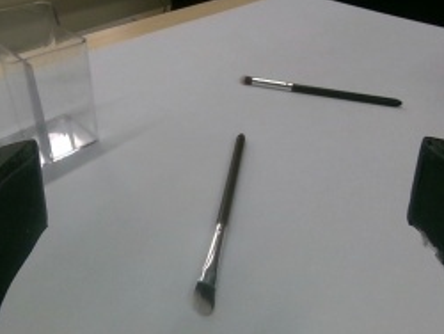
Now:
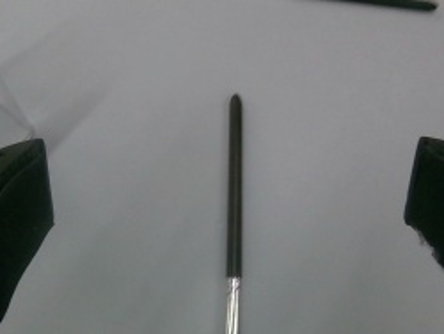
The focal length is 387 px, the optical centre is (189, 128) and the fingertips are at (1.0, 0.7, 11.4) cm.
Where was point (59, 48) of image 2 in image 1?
[127, 103]
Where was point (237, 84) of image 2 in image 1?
[243, 130]
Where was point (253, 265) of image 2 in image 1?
[238, 228]
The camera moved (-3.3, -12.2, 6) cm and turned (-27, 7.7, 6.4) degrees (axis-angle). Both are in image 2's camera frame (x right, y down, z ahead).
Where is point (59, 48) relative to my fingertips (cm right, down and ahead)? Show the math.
In image 1: (127, 103)
Lens distortion: small
With the camera's turn undone = (127, 103) rotated by (27, -7.7, -6.4) degrees = (42, -94)
Parallax in y = -94 - 48 = -142 px
Pixels from centre = -94 - 128 = -222 px
Depth = (focal length * move down - pixels from centre * move ahead) / parallax = (387 * (-12.2) - (-222) * 6) / (-142) = (-4721.4 - (-1332)) / (-142) = -3389.4 / (-142) = 23.9 cm
Right of the camera = (x - centre x) * depth / focal length = (59 - 189) * 23.9 / 387 = -8.0 cm
Down from the camera = (y - centre y) * depth / focal length = (48 - 128) * 23.9 / 387 = -4.9 cm
Offset = (right, down, depth) - fingertips = (-8.0, -4.9, 23.9) - (1.0, 0.7, 11.4) = (-9.0, -5.6, 12.5) cm
If I closed now, would that point be between the fingertips? no
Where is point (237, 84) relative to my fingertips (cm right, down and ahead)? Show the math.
In image 1: (243, 130)
Lens distortion: small
With the camera's turn undone = (243, 130) rotated by (27, -7.7, -6.4) degrees = (182, -70)
Parallax in y = -70 - 84 = -154 px
Pixels from centre = -70 - 128 = -198 px
Depth = (focal length * move down - pixels from centre * move ahead) / parallax = (387 * (-12.2) - (-198) * 6) / (-154) = (-4721.4 - (-1188)) / (-154) = -3533.4 / (-154) = 22.9 cm
Right of the camera = (x - centre x) * depth / focal length = (237 - 189) * 22.9 / 387 = 2.8 cm
Down from the camera = (y - centre y) * depth / focal length = (84 - 128) * 22.9 / 387 = -2.6 cm
Offset = (right, down, depth) - fingertips = (2.8, -2.6, 22.9) - (1.0, 0.7, 11.4) = (1.8, -3.3, 11.5) cm
If I closed now, would that point be between the fingertips? no
